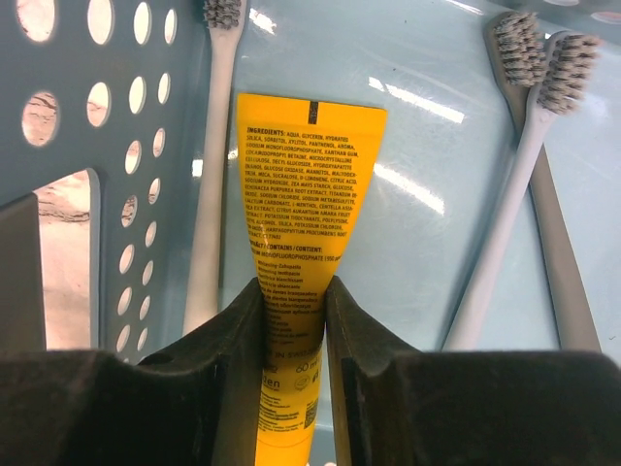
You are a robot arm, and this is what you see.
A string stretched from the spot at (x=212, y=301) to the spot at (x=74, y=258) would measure six centimetres.
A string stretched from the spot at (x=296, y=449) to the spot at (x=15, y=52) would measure fifteen centimetres.
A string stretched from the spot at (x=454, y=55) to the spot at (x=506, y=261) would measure eight centimetres.
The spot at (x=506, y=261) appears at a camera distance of fifteen centimetres.
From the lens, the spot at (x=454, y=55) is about twelve centimetres away.
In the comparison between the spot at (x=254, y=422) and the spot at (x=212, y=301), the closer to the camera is the spot at (x=254, y=422).
